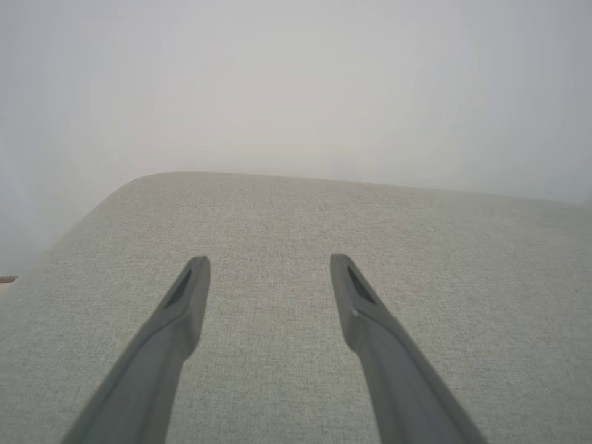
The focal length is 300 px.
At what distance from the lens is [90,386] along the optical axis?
19.6 centimetres

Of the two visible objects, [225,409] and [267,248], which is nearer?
[225,409]

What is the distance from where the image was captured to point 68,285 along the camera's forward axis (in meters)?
0.268

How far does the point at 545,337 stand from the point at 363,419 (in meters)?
0.158

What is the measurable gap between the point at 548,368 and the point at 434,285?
3.62 inches

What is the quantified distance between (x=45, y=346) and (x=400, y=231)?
332 mm

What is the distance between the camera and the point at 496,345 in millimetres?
231

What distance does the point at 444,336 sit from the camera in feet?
0.769

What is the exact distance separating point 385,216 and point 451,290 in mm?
108

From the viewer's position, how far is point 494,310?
25.3 centimetres

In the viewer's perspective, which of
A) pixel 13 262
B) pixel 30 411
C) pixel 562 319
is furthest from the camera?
pixel 13 262

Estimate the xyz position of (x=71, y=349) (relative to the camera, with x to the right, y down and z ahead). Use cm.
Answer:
(-16.9, 9.7, 21.5)

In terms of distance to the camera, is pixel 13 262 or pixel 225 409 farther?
pixel 13 262

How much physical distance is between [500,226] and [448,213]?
52 millimetres

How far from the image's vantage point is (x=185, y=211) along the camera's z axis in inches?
14.12

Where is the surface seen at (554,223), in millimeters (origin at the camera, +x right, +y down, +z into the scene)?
(286, 2, 345)

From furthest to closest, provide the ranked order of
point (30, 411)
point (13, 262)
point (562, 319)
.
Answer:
point (13, 262) > point (562, 319) > point (30, 411)

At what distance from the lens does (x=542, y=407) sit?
0.202 metres

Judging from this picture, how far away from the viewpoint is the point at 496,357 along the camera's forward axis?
8.83 inches

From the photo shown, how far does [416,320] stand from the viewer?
243 millimetres

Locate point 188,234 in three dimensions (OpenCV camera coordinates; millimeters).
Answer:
(-116, 13, 321)

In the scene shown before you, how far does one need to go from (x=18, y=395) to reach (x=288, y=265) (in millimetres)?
220
